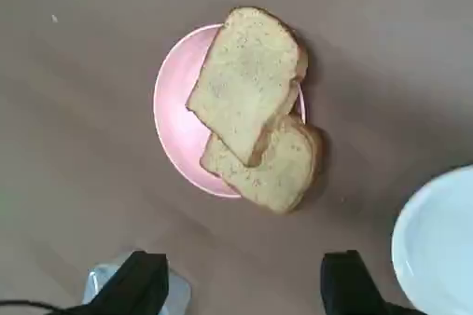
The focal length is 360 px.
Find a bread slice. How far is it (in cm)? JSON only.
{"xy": [253, 71], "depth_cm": 36.4}
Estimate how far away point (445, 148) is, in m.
0.351
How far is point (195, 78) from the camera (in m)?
0.441
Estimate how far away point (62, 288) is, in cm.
65.4
